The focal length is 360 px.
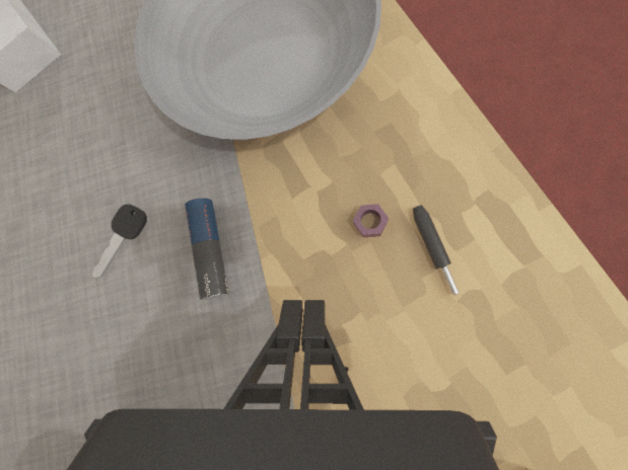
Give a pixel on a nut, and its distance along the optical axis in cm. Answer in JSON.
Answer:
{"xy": [370, 210], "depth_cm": 22.8}

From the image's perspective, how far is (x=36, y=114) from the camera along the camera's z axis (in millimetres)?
292

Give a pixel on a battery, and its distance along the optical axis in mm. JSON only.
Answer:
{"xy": [206, 249], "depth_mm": 228}

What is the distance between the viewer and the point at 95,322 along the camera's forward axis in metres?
0.250

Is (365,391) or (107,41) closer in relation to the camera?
(365,391)

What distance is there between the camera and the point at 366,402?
215mm

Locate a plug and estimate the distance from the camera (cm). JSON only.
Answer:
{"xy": [433, 244], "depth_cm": 21.6}

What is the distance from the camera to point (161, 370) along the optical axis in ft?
0.775

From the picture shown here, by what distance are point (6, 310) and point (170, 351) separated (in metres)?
0.134

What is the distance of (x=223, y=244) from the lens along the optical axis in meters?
0.246

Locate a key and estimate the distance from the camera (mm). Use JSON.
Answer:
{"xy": [122, 231], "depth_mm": 256}

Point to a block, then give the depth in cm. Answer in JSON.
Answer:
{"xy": [17, 43], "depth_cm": 27.4}

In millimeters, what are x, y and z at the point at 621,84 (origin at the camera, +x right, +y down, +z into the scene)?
(992, -485, 1147)

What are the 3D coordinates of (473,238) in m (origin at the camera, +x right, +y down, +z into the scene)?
(0.099, 0.002, 0.223)

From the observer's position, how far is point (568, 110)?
115.8 cm

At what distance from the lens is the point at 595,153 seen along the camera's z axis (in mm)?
1120

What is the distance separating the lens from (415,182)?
23.5cm

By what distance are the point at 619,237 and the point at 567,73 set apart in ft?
1.843

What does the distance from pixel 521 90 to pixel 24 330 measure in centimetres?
141.5

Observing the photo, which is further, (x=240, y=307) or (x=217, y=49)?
(x=217, y=49)

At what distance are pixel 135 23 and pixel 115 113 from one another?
0.264 ft

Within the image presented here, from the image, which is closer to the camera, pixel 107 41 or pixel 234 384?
pixel 234 384

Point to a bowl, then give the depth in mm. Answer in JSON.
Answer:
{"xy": [253, 55], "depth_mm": 266}
